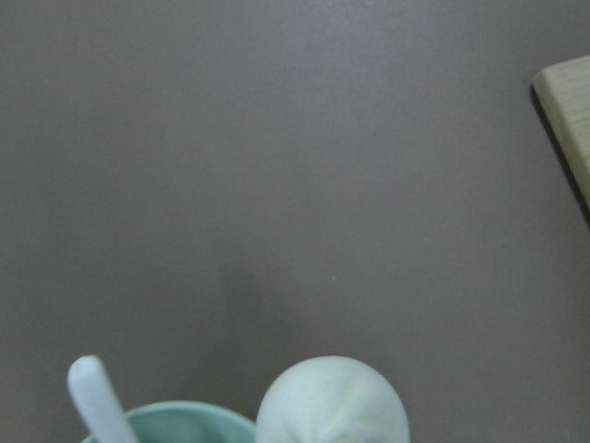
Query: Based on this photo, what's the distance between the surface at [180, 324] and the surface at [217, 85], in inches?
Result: 6.3 inches
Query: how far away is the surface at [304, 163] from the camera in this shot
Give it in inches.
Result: 12.4 inches
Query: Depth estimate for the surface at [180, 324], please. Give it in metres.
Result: 0.296 metres
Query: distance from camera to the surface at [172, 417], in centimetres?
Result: 24.3 centimetres
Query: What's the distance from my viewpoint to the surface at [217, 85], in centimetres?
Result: 32.8 centimetres
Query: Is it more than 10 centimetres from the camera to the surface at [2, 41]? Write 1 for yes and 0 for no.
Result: 1
